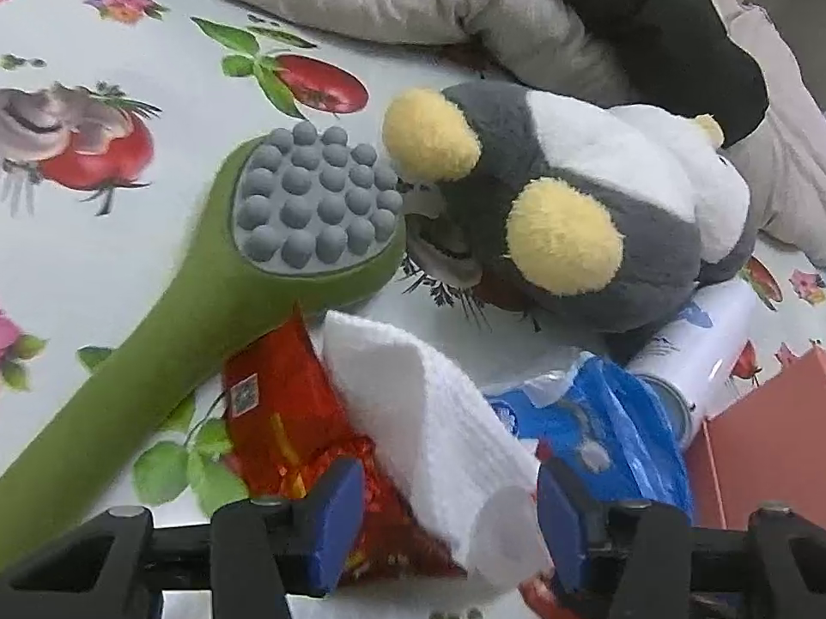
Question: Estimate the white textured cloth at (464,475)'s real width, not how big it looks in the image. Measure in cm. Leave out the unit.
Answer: 4.2

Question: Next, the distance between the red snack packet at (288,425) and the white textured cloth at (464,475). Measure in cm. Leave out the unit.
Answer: 6.8

